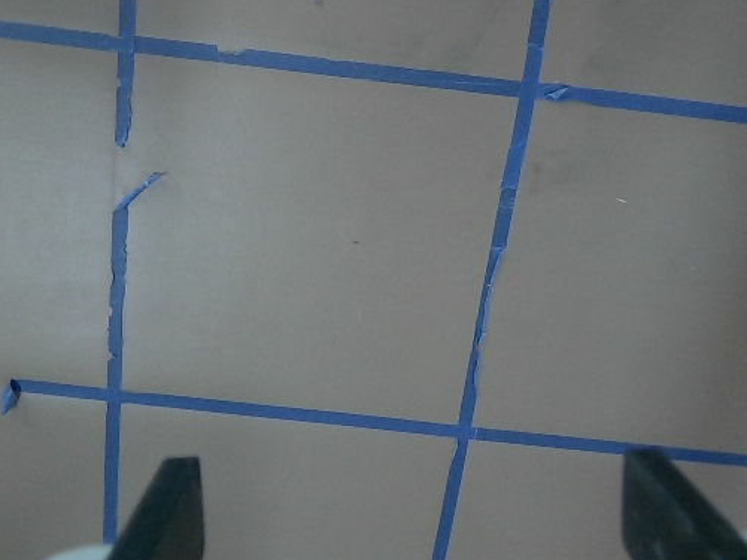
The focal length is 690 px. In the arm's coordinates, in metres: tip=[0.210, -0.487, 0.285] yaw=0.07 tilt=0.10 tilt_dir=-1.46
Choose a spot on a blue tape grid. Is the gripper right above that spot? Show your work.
Blue tape grid: at (130, 45)
Spot straight below the gripper: (376, 220)
Error right in the image ≈ -0.145 m
Error up in the image ≈ 0.110 m
Image right, in the arm's axes = (cos(yaw), sin(yaw)) = (cos(0.07), sin(0.07)) = (0.998, 0.070)
Image up, in the arm's axes = (-sin(yaw), cos(yaw)) = (-0.070, 0.998)
Move = error right * image right + error up * image up = -0.145 * (0.998, 0.070) + 0.110 * (-0.070, 0.998) = (-0.152, 0.100) m
New position = tip + move = (0.210, -0.487) + (-0.152, 0.100) = (0.058, -0.387) m
Length of the move = sqrt((-0.152)^2 + 0.100^2) = 0.182 m
Lined up (within 0.02 m)? 0.182 >= 0.02, so no
